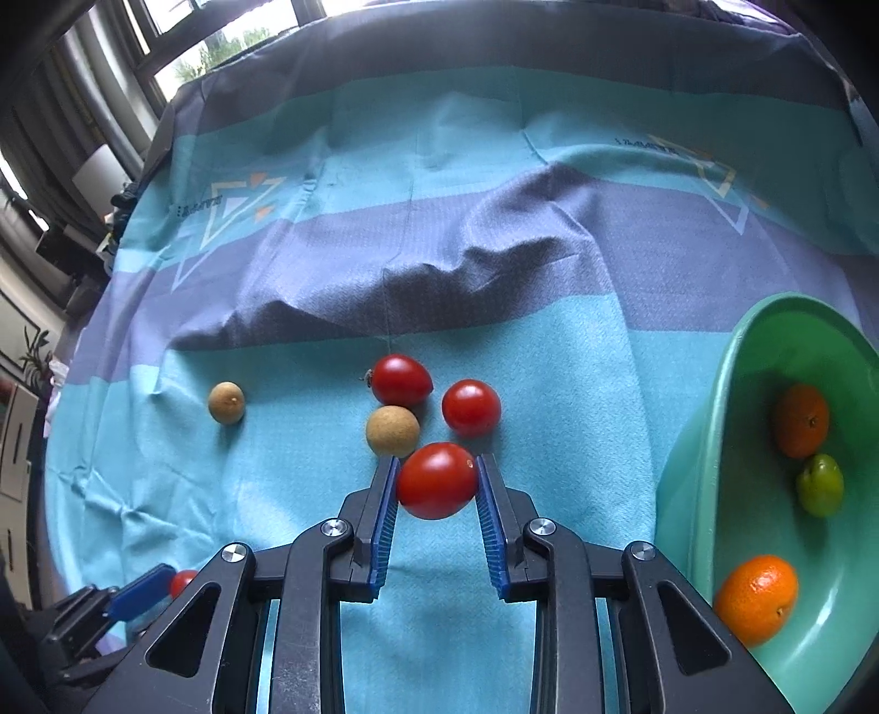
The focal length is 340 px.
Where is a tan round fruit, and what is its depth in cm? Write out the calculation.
Position in the image: (392, 430)
Edge pixels: (364, 430), (420, 433)
Span in the image = sqrt((420 - 364)^2 + (433 - 430)^2) = 56 px
Actual span: about 2.7 cm
Depth = focal length * actual span / span in the image = 340 * 2.7 / 56 = 16.4 cm
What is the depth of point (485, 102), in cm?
31.1
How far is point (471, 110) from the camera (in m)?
0.311
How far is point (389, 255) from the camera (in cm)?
23.0
